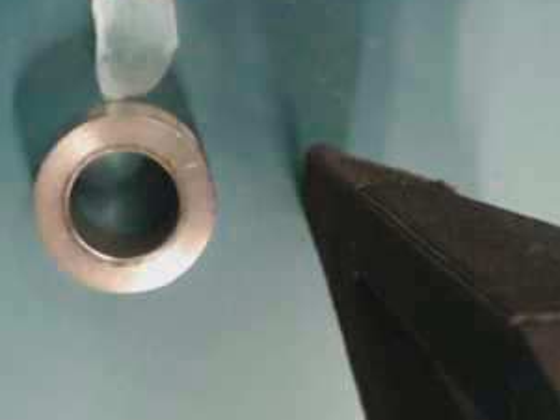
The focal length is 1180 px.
1. In this picture, how far from the camera is the small pale tape square @ column 134, row 32? Reply in plain English.
Depth: 16.5 cm.
2. In this picture, how far from the camera is the washer @ column 125, row 196? Reply in plain English.
Depth: 17.2 cm.
3. In this picture, how far from the camera is the spot at column 553, row 38? Reply in plain English.
Depth: 17.2 cm.
4. In this picture, how far from the camera is the spot at column 95, row 88? Reply in plain English.
Depth: 16.7 cm.
5. In this picture, how far from the camera is the spot at column 177, row 272? Reply in plain English.
Depth: 16.5 cm.
